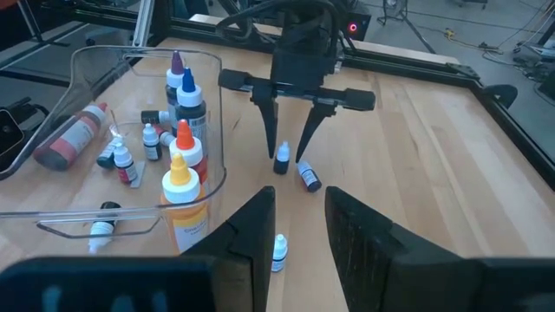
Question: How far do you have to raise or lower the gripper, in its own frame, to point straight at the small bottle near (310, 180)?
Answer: down: 92 mm

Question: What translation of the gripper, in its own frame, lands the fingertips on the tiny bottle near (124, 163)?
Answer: left: 177 mm, then down: 59 mm, then forward: 185 mm

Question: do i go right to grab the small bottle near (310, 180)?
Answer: yes

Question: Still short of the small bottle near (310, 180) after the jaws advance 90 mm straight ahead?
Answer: yes

